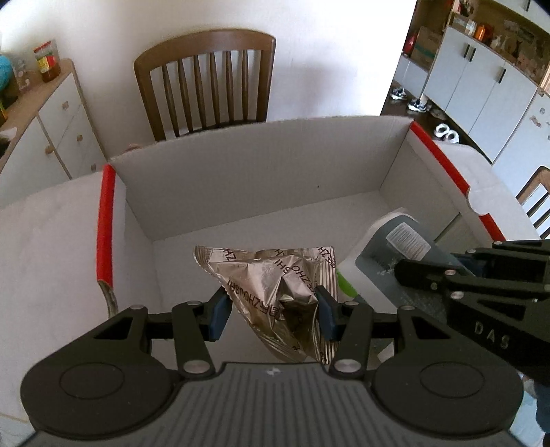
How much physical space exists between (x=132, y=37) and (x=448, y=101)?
237.4 cm

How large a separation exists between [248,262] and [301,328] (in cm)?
4.7

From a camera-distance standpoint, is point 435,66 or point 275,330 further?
point 435,66

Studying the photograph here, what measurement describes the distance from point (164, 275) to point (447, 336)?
224 millimetres

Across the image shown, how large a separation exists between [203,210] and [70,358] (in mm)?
188

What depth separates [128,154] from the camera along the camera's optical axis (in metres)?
0.155

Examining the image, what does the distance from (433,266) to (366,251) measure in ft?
0.184

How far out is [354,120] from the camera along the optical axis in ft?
0.650

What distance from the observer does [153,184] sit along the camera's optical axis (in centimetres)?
18.3

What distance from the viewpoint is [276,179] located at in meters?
0.230

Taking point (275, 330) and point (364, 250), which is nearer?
point (275, 330)

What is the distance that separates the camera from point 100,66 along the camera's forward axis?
591 millimetres

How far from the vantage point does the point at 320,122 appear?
0.628ft

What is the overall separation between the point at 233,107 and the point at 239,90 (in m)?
0.068

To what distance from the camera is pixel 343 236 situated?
26.2cm

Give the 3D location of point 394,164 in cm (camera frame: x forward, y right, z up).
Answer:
(26.2, 13.8, 7.3)

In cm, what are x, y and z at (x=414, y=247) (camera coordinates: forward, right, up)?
(16.2, 10.0, -1.3)

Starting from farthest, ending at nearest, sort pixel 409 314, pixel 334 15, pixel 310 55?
pixel 310 55, pixel 334 15, pixel 409 314

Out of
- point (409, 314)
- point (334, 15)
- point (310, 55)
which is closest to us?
point (409, 314)

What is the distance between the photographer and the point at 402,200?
0.265m

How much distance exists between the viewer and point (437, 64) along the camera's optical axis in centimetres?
161.8

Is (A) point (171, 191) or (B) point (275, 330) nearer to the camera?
(B) point (275, 330)

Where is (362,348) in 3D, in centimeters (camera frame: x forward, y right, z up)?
(6.7, 2.7, -3.5)
